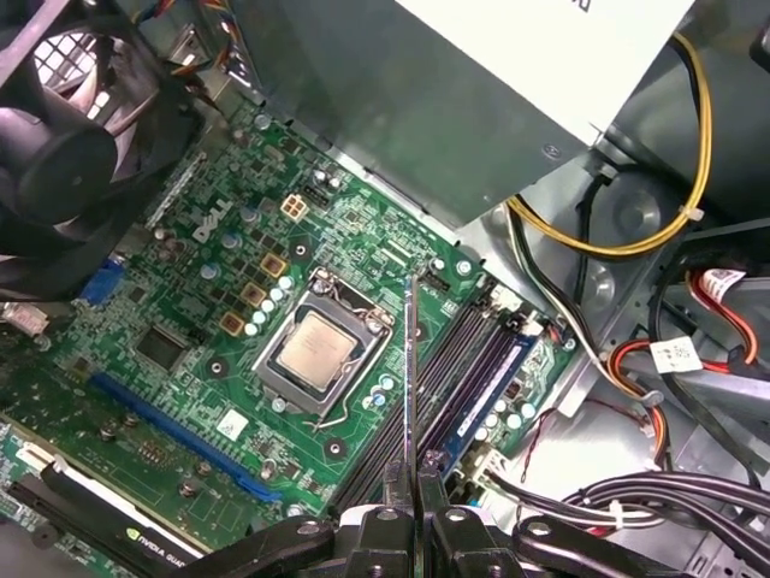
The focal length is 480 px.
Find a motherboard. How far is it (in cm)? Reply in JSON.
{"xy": [220, 382], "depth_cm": 24.9}
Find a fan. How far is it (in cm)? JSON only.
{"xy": [81, 177], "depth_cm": 15.2}
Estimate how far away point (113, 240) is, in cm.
19.5
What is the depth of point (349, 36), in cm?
14.7
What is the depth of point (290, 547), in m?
0.090
